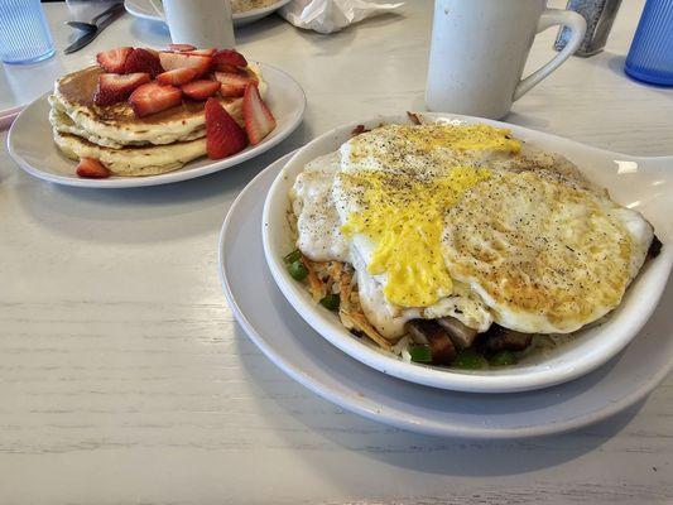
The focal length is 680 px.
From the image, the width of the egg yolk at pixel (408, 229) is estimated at seven centimetres.
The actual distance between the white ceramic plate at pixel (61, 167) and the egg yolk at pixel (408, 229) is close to twenty-eight centimetres.
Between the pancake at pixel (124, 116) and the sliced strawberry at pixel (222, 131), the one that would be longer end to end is the pancake.
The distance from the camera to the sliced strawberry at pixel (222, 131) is forty-eight centimetres.
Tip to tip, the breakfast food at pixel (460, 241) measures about eighteen centimetres.
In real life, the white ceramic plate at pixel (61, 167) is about twenty-two centimetres long.
